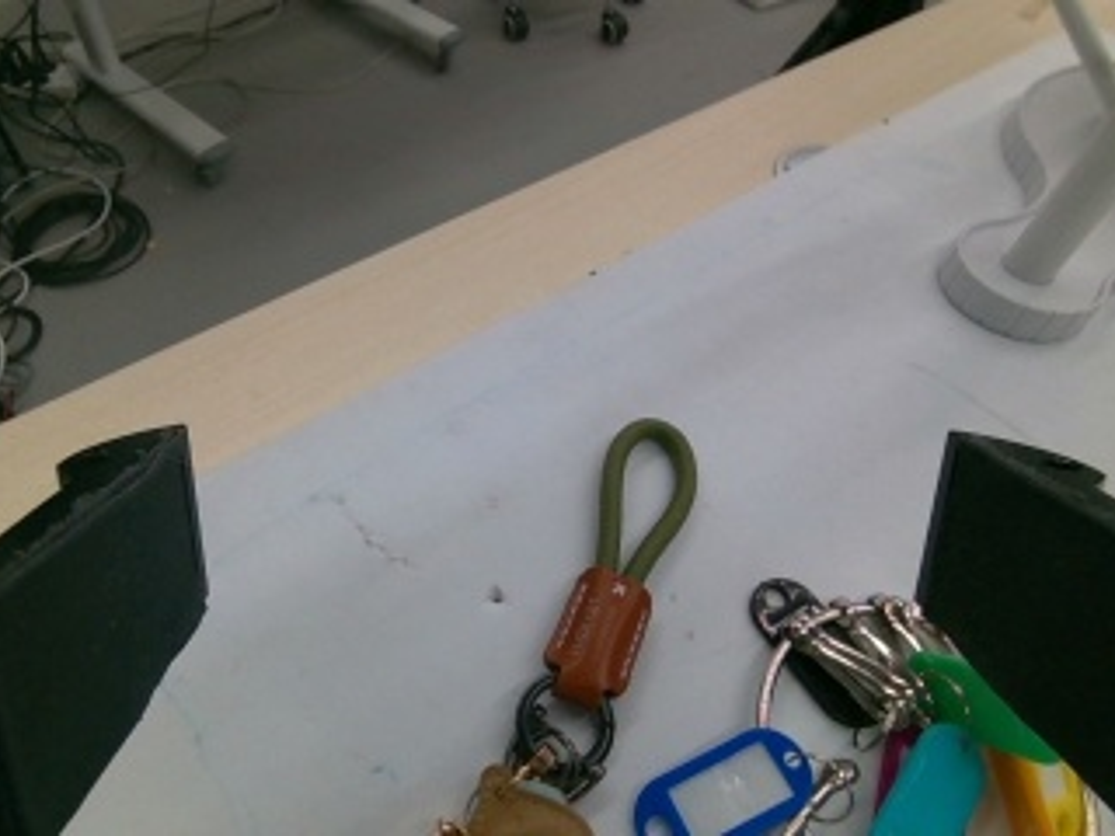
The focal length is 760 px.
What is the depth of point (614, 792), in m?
0.197
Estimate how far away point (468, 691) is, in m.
0.212
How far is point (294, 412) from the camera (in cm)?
28.9
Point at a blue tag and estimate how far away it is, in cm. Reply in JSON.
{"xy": [736, 788], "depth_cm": 19.6}
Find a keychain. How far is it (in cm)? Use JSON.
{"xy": [548, 775], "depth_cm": 19.4}
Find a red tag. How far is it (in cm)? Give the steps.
Position in the image: (604, 618)
Edge pixels: (571, 702), (623, 580)
Apparent size = √((623 − 571)² + (702 − 580)²) = 133 px
Actual size ≈ 3.7 cm
Distance from the camera = focal length × actual size / apparent size = 760 × 3.7 / 133 = 21.1 cm
